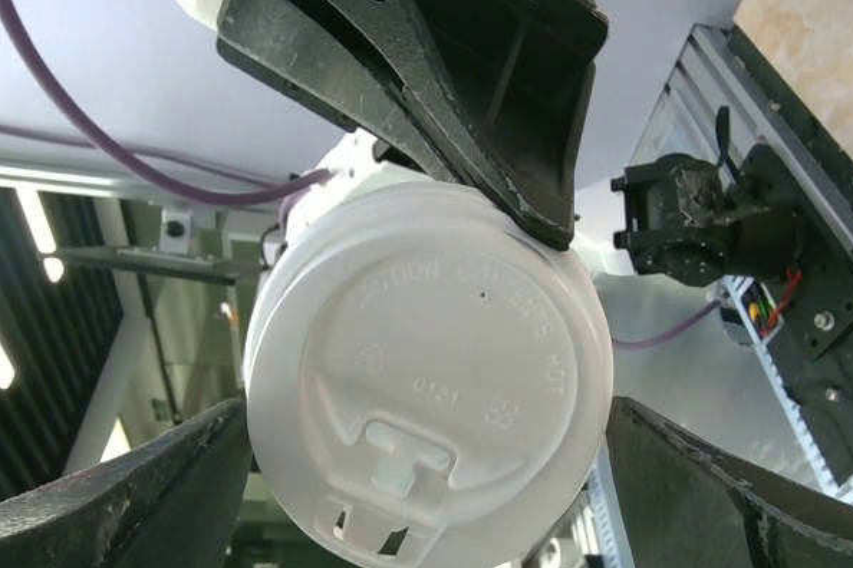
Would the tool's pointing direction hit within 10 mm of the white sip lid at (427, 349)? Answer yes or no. No.
